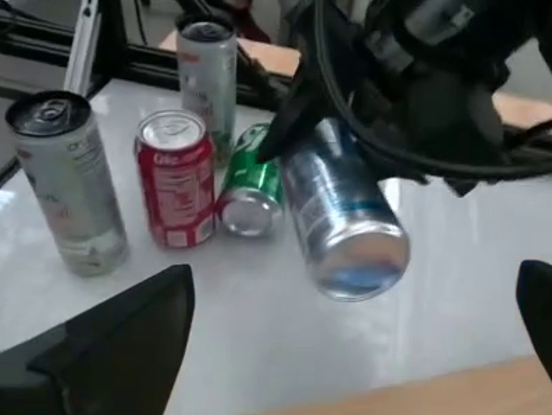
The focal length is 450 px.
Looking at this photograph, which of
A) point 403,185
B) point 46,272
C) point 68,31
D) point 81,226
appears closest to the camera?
point 81,226

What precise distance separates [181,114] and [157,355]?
0.337 meters

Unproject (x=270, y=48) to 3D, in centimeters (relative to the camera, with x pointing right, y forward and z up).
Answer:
(-0.8, 77.6, 27.2)

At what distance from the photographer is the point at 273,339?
0.385 m

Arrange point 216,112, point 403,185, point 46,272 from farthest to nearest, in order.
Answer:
point 403,185 → point 216,112 → point 46,272

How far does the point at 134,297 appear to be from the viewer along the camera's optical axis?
0.285 ft

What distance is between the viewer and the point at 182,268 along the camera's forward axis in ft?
0.347

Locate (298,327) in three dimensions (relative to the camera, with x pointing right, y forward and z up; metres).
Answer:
(0.020, 0.394, -0.106)

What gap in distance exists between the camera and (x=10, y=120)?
0.325 m

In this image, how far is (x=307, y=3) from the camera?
8.80 inches

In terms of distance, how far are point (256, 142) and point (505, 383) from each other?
317mm

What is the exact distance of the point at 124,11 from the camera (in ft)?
2.036

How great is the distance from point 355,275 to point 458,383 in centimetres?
17.0

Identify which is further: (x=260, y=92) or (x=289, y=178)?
(x=260, y=92)

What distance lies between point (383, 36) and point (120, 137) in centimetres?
41.9

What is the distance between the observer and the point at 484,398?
309mm

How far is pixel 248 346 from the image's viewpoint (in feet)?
1.246

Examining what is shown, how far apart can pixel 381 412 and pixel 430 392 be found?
0.041 meters

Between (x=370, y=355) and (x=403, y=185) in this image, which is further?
(x=403, y=185)

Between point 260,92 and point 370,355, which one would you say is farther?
point 260,92

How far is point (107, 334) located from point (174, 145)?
311 millimetres

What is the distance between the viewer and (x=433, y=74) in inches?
8.94

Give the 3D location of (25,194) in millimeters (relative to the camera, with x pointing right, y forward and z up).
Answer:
(-258, 485, 13)
